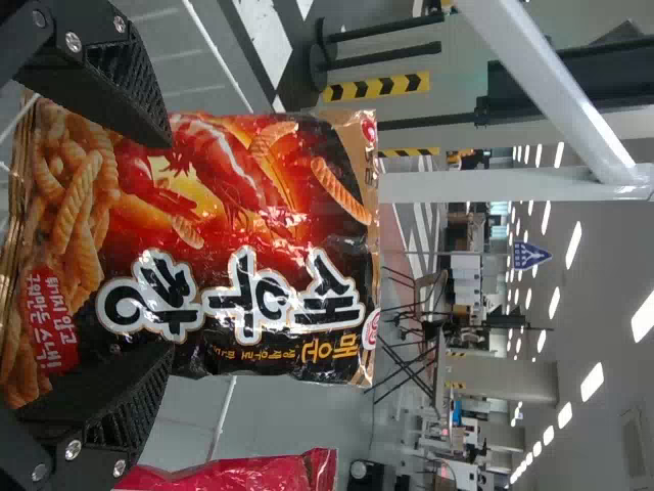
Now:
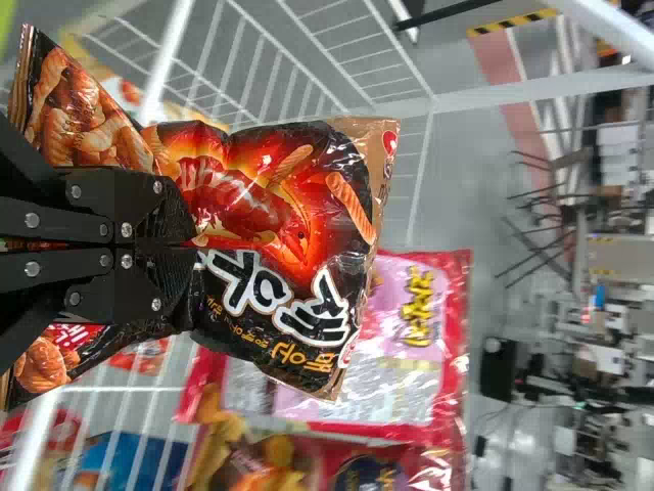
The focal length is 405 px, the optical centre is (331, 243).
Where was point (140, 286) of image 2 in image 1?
moved
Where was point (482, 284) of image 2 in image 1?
[350, 400]
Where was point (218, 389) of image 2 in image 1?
out of view
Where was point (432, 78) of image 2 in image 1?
hidden
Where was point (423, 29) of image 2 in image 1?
hidden
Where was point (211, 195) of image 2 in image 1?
moved
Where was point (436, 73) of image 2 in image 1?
hidden
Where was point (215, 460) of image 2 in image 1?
out of view
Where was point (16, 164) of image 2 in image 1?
moved
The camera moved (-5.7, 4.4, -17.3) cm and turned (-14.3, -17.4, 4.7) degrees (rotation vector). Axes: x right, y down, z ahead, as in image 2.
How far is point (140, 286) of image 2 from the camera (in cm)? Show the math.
In image 1: it moved, so can't triangulate
Depth ≈ 13.3 cm
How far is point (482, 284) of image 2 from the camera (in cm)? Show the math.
In image 1: (350, 400)
Lens distortion: small
Corrected for the turn = (350, 400) rotated by (14.3, 17.4, -4.7) degrees = (483, 291)
Disparity in y = 291 − 284 = 7 px, too small to triangulate
Depth ≈ 365.2 cm
